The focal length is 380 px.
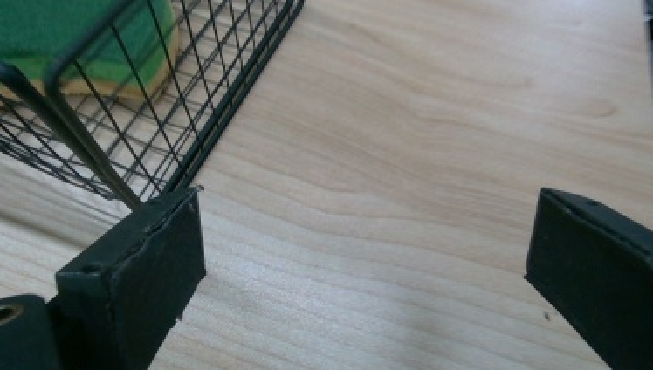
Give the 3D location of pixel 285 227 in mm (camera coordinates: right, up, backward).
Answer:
(-15, -16, -145)

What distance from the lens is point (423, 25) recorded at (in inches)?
8.09

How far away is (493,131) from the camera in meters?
0.173

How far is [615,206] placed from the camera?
158 mm

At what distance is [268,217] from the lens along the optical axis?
146mm

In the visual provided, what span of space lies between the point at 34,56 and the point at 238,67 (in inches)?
3.08

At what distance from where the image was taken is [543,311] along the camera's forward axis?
0.135 meters

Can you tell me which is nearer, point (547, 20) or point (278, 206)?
point (278, 206)

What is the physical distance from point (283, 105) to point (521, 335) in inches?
5.17

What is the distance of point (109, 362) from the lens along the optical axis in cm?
6.2

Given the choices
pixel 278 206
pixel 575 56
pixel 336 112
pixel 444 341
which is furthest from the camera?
pixel 575 56

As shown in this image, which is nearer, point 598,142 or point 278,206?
point 278,206

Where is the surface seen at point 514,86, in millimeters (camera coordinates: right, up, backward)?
(94, 50, -188)

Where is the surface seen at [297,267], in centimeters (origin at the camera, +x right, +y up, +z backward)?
(-1.0, -3.0, -13.8)

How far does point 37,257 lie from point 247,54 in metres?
0.120

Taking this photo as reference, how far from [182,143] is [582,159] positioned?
0.176 metres

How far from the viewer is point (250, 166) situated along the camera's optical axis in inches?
6.16

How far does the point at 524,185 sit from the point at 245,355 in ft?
0.423

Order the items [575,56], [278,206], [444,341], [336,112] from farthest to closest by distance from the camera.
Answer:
[575,56] > [336,112] > [278,206] > [444,341]

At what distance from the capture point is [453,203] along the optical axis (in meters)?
0.154

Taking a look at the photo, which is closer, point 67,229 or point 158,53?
point 67,229

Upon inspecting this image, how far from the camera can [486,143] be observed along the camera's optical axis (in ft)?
0.555

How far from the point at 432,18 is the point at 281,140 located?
0.382 feet
